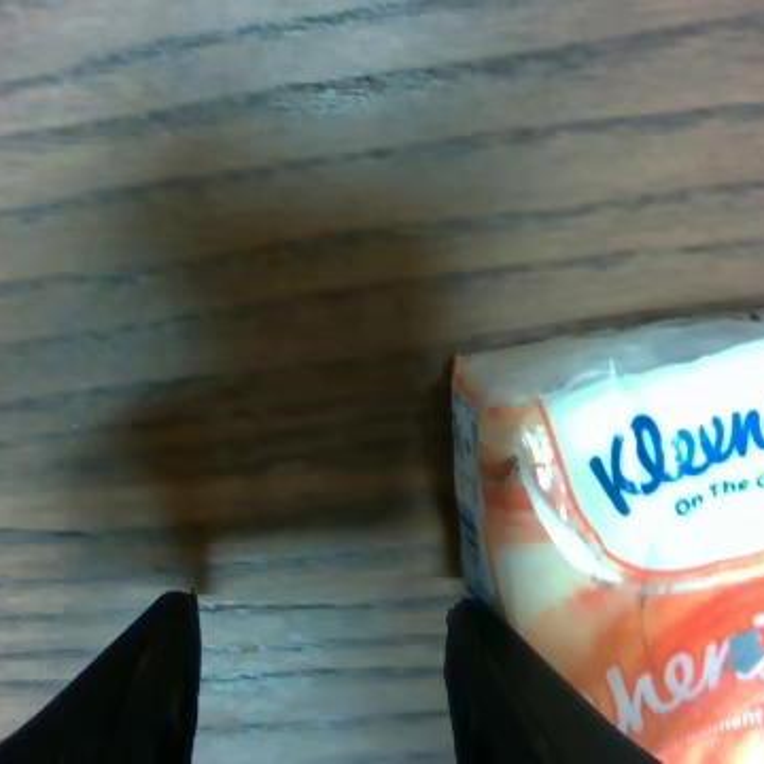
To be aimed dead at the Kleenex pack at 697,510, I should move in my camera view up.
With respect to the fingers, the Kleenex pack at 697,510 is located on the right.
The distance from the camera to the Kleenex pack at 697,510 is eighty-one millimetres.
